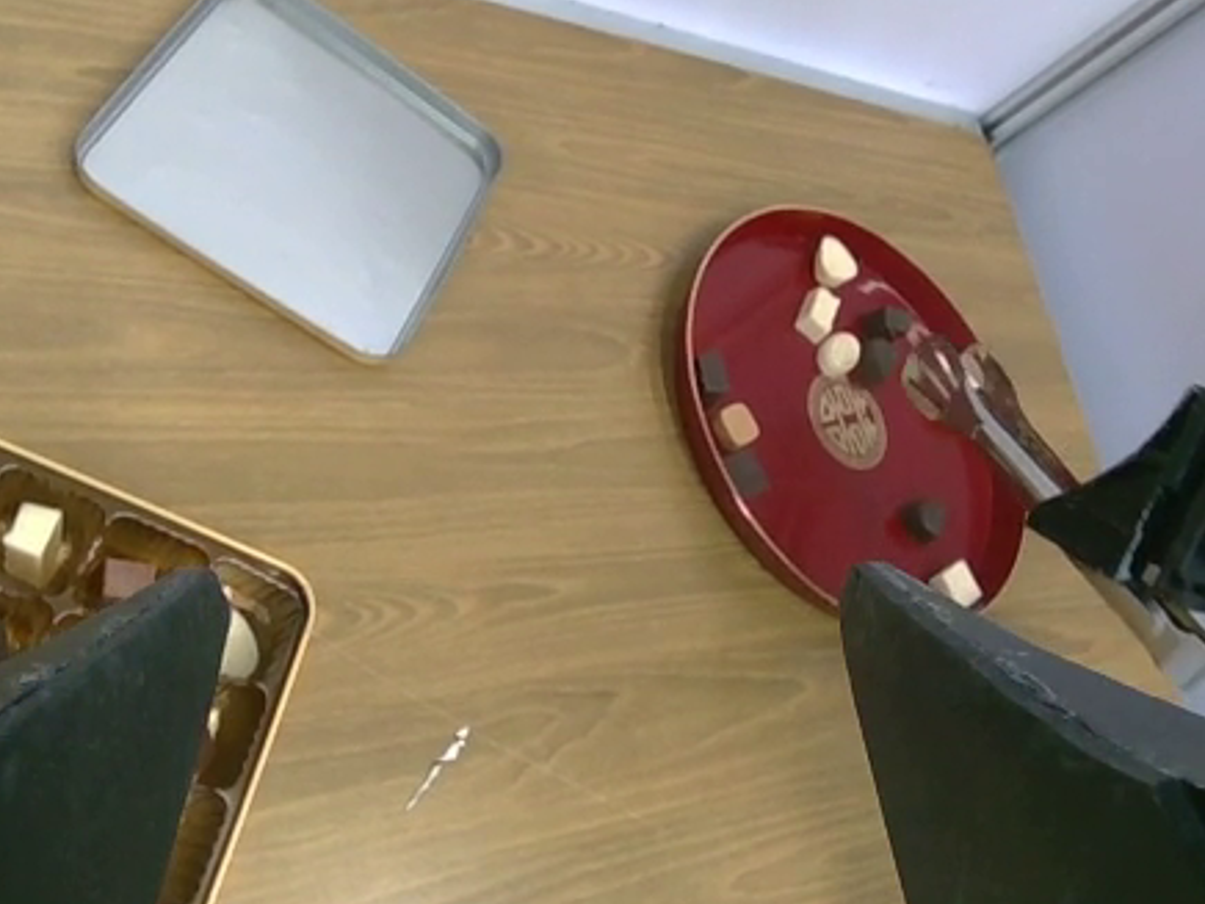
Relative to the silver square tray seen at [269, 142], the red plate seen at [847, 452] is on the right in the image.
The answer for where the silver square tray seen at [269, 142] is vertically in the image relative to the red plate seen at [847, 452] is up.
